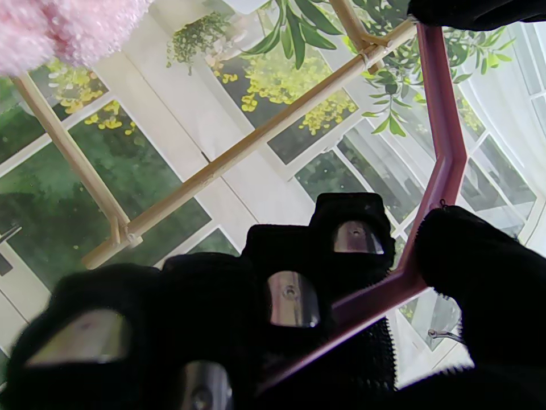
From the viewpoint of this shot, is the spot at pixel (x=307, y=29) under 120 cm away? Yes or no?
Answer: Yes.
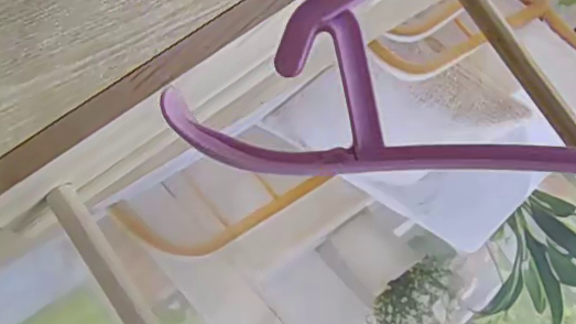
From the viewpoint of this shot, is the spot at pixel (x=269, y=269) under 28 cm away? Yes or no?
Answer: No.
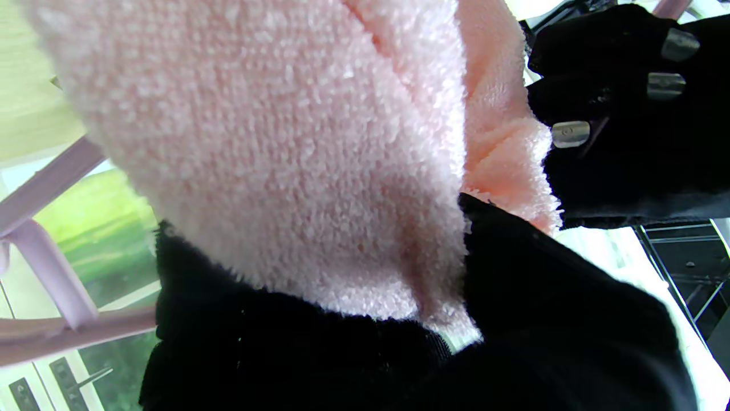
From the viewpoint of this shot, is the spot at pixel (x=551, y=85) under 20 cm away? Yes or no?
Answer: Yes.
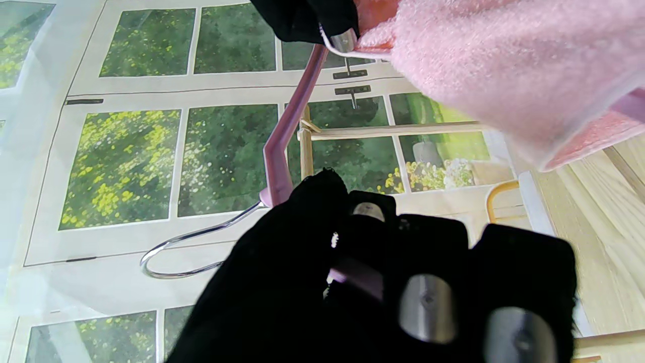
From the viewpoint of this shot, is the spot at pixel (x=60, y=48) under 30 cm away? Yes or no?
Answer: No.
